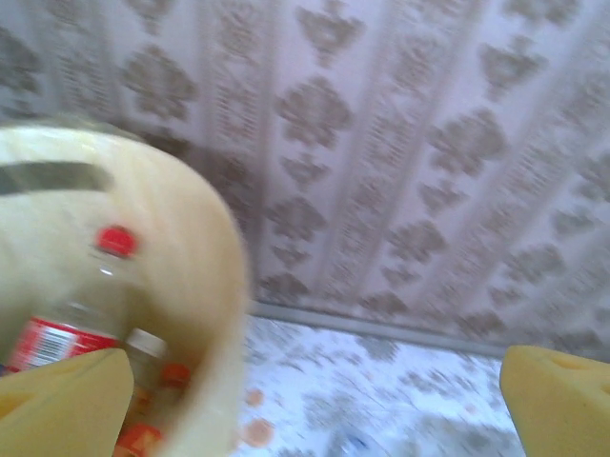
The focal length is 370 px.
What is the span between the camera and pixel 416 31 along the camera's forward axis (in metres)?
0.273

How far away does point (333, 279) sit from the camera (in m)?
0.497

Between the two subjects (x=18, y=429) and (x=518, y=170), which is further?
(x=518, y=170)

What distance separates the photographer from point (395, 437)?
1.407 feet

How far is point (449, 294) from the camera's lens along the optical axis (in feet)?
1.605

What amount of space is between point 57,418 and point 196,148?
332 mm

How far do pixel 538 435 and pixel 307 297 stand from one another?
45.8 centimetres

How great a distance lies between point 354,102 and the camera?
31.9 cm

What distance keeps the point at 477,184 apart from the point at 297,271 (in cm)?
24.4

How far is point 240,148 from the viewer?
1.205 feet

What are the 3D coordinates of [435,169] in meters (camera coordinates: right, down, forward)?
(0.122, -0.057, 0.357)

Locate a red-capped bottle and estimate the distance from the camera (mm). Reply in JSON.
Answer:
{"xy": [91, 305], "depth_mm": 310}

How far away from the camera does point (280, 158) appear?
14.57 inches

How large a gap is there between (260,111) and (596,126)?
28.6 cm

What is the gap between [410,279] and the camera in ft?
1.565

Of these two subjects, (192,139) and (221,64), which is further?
(192,139)

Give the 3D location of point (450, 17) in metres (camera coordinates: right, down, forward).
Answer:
(0.102, -0.152, 0.264)

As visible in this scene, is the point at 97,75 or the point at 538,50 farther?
the point at 97,75
